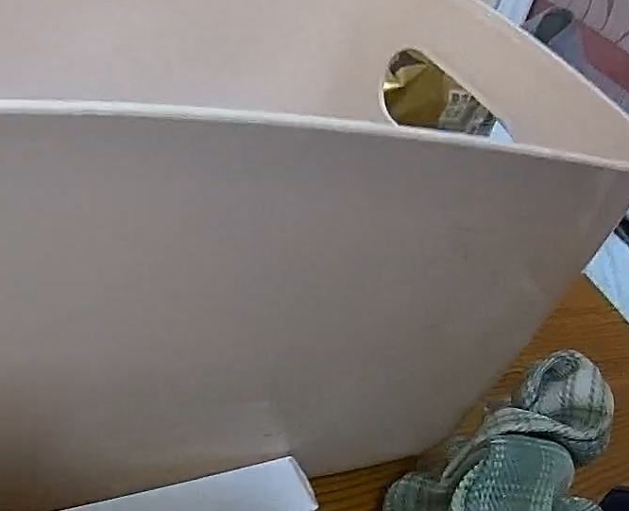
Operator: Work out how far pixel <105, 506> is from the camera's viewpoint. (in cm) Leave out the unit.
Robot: 13.2
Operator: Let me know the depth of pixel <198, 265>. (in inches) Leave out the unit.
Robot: 4.0
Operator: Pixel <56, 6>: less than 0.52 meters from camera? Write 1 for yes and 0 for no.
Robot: 1
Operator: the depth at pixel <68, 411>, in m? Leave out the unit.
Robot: 0.117
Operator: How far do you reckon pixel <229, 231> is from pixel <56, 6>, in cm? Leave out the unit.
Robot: 20.1
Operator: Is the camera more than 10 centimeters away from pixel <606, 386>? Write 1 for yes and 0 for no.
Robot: 1
